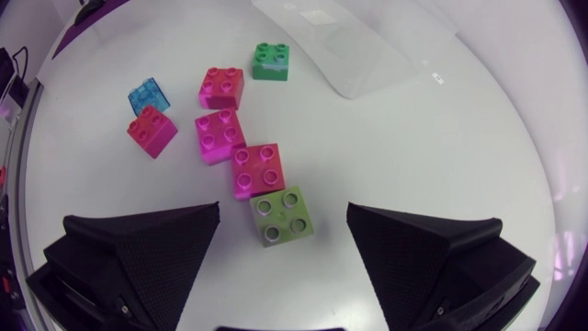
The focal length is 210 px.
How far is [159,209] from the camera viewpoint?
0.13 meters

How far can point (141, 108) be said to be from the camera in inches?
5.73

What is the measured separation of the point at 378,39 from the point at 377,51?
33 millimetres

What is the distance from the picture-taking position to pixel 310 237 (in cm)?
13.3

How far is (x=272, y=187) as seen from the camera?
0.413 ft

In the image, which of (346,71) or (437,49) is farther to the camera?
(437,49)

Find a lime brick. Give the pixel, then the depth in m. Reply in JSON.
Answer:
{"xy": [286, 219], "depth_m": 0.118}

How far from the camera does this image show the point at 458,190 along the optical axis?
15.2 cm

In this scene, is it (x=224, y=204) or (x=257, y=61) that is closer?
(x=224, y=204)

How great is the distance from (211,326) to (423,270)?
0.449ft

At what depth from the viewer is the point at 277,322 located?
107 mm

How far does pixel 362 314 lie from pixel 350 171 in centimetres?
11.1

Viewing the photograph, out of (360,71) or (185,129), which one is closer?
(185,129)

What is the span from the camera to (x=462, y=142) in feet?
0.58

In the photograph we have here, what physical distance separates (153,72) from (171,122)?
9.7cm

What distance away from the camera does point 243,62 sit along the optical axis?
19.4 centimetres

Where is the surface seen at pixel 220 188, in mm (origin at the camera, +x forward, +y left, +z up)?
(143, 47, -24)

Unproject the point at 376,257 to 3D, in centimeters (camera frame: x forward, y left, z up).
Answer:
(7.3, -3.7, -4.2)
